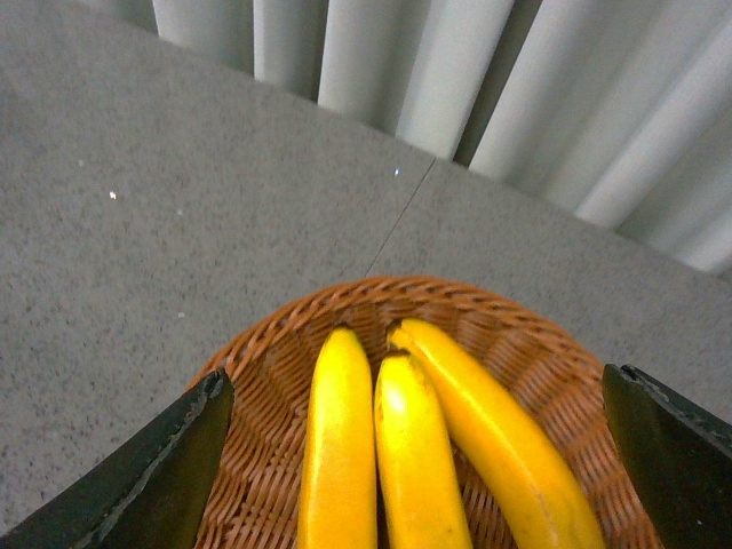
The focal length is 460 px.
> left or right to line up w/ the curved banana @ (538, 492)? Reply in plain English.
Right!
> left or right of the jaws: the straight banana @ (426, 511)
Reply in plain English.
Hmm, right.
> Should the arm shift up or down, in the image from its camera, to be aimed at the curved banana @ (538, 492)? Reply in plain English.
Go down.
> On the wrist camera, does the arm need to shift up or down to be pointed dead at the straight banana @ (426, 511)? Reply in plain English.
Looks like down.
> Depth reading at the curved banana @ (538, 492)? Reply in plain English.
Its depth is about 22.8 centimeters.
> Distance from the jaw tips to the straight banana @ (426, 511) along the approach axis? Reply in plain English.
Close to 4.3 centimeters.
